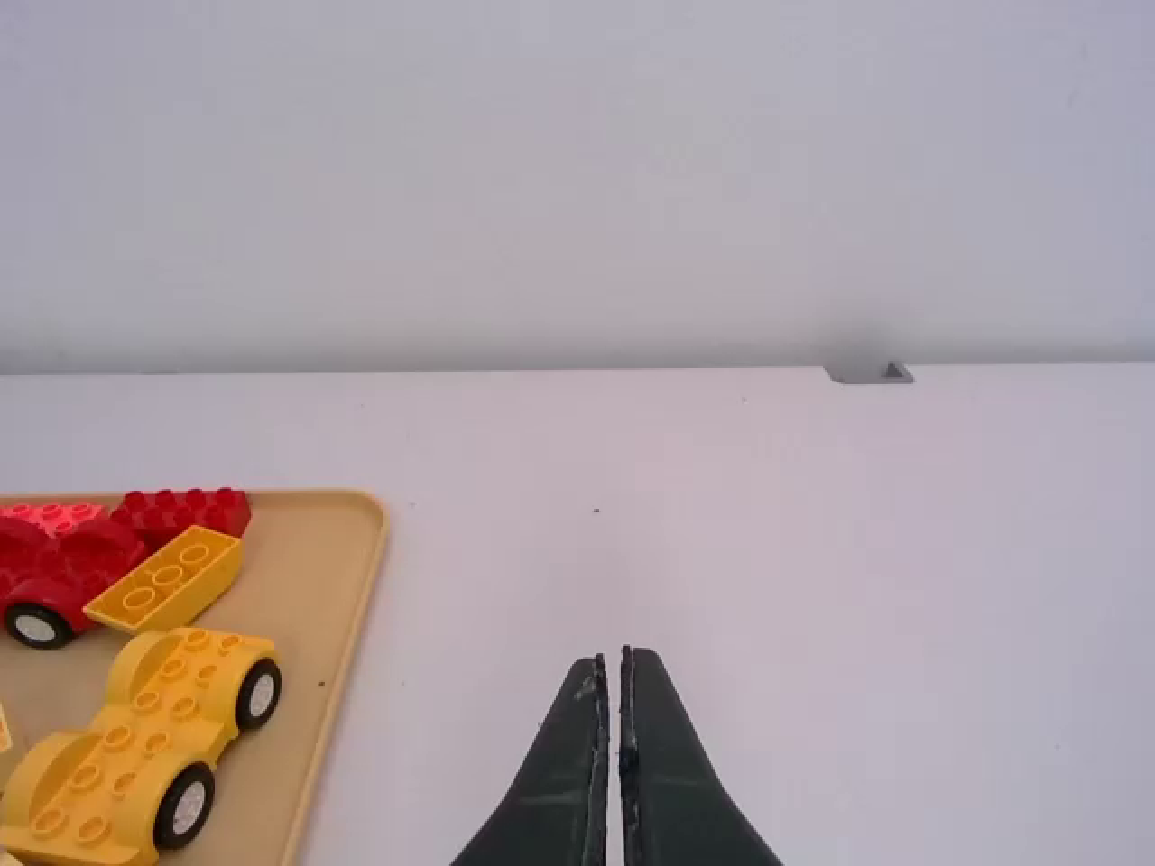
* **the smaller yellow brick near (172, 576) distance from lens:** 13.1 inches
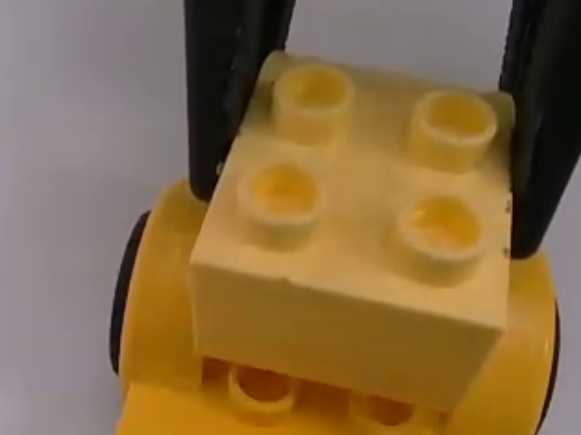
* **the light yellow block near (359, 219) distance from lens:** 3.2 inches
